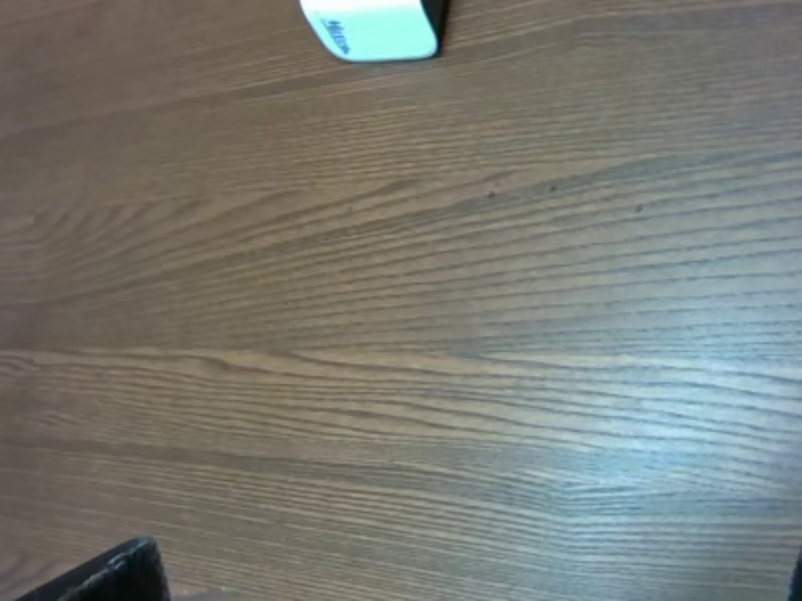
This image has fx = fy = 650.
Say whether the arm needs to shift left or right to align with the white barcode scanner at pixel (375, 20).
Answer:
Left
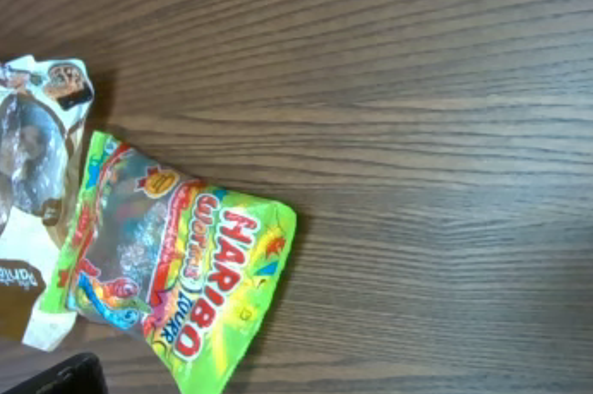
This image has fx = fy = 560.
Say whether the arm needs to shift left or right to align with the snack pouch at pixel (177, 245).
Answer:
Left
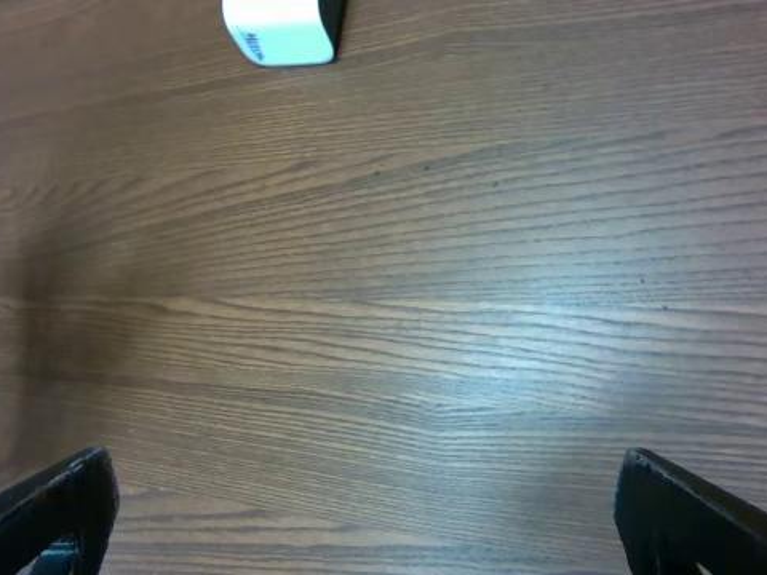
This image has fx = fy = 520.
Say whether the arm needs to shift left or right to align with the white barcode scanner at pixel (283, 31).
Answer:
Left
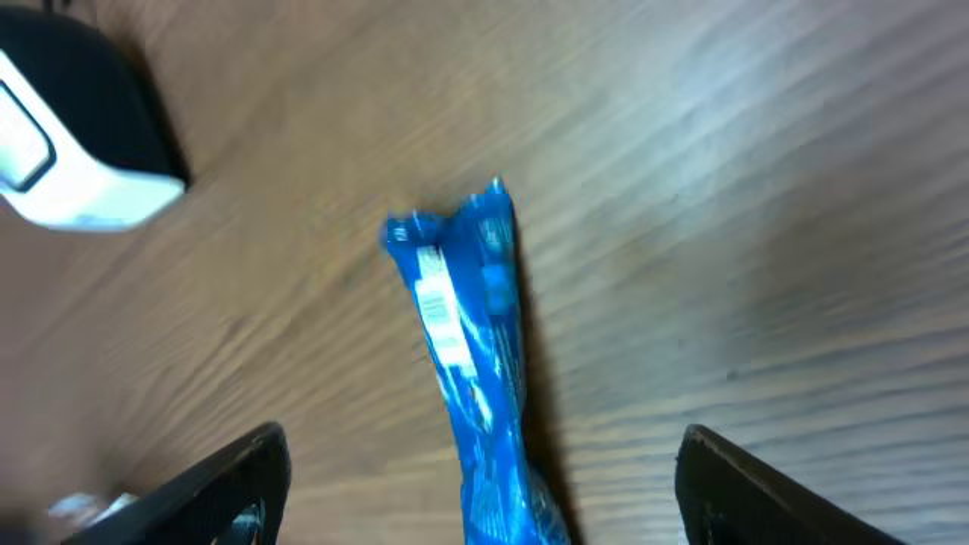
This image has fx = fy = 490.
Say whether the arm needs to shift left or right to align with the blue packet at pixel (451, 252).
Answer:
Left
